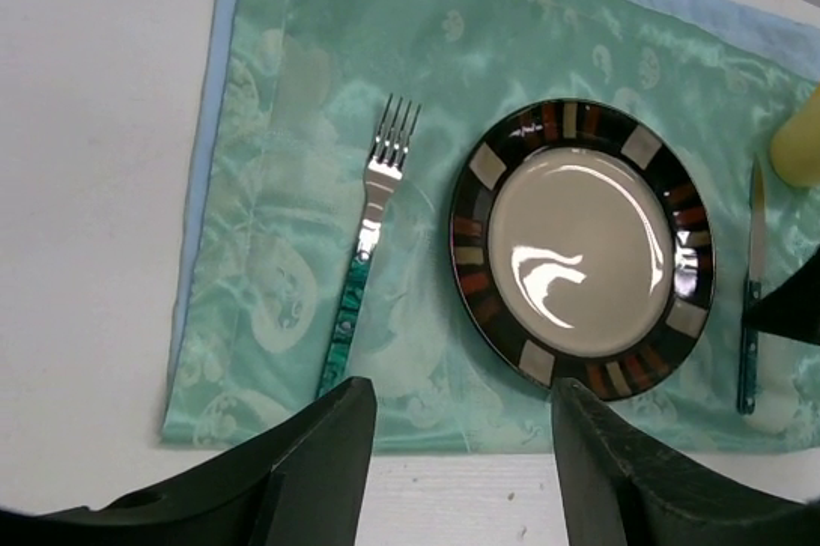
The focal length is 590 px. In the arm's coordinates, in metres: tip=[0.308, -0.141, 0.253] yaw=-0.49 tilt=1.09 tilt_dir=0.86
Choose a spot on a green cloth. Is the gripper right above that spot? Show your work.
Green cloth: at (476, 36)
Where the gripper would land: (330, 408)
Gap right in the image: about 0.094 m
Gap up in the image: about 0.269 m
Image right, in the arm's axes = (cos(yaw), sin(yaw)) = (cos(-0.49), sin(-0.49)) = (0.882, -0.471)
Image up, in the arm's axes = (-sin(yaw), cos(yaw)) = (0.471, 0.882)
Move = gap right * image right + gap up * image up = 0.094 * (0.882, -0.471) + 0.269 * (0.471, 0.882) = (0.210, 0.193) m
Goal = tip + move = (0.308, -0.141) + (0.210, 0.193) = (0.518, 0.052) m
Length of the move = sqrt(0.210^2 + 0.193^2) = 0.285 m
Lined up (within 0.02 m)? 0.285 >= 0.02, so no
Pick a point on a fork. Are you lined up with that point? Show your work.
Fork: at (393, 136)
Where the gripper would land: (330, 408)
Gap right in the image: about 0.035 m
Gap up in the image: about 0.182 m
Image right, in the arm's axes = (cos(yaw), sin(yaw)) = (cos(-0.49), sin(-0.49)) = (0.882, -0.471)
Image up, in the arm's axes = (-sin(yaw), cos(yaw)) = (0.471, 0.882)
Move = gap right * image right + gap up * image up = 0.035 * (0.882, -0.471) + 0.182 * (0.471, 0.882) = (0.117, 0.144) m
Goal = tip + move = (0.308, -0.141) + (0.117, 0.144) = (0.425, 0.003) m
Length of the move = sqrt(0.117^2 + 0.144^2) = 0.186 m
Lined up (within 0.02 m)? 0.186 >= 0.02, so no
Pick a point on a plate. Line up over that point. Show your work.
Plate: at (580, 239)
Where the gripper would land: (330, 408)
Gap right in the image: about 0.178 m
Gap up in the image: about 0.125 m
Image right, in the arm's axes = (cos(yaw), sin(yaw)) = (cos(-0.49), sin(-0.49)) = (0.882, -0.471)
Image up, in the arm's axes = (-sin(yaw), cos(yaw)) = (0.471, 0.882)
Move = gap right * image right + gap up * image up = 0.178 * (0.882, -0.471) + 0.125 * (0.471, 0.882) = (0.216, 0.026) m
Goal = tip + move = (0.308, -0.141) + (0.216, 0.026) = (0.524, -0.115) m
Length of the move = sqrt(0.216^2 + 0.026^2) = 0.218 m
Already lined up (within 0.02 m)? 0.218 >= 0.02, so no
